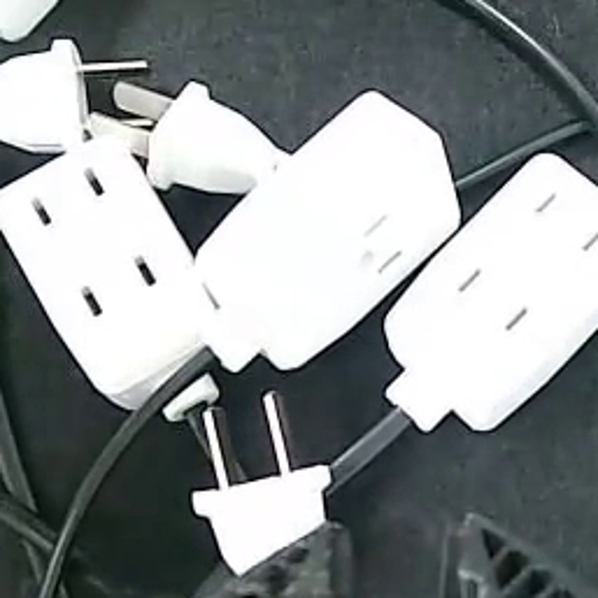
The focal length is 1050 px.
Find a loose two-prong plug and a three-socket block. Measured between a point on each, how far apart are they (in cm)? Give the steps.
Loose two-prong plug: pixel (259, 494), depth ≈ 19.2 cm
Three-socket block: pixel (105, 261), depth ≈ 20.7 cm
Difference across the image ≈ 5.5 cm
Depth difference = 20.7 − 19.2 = 1.5 cm
Straight-line distance = √(difference across the image² + depth difference²) = √(5.5² + 1.5²) = 5.7 cm
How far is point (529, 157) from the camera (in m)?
0.22
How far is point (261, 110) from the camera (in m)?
0.23
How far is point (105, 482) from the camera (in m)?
0.21
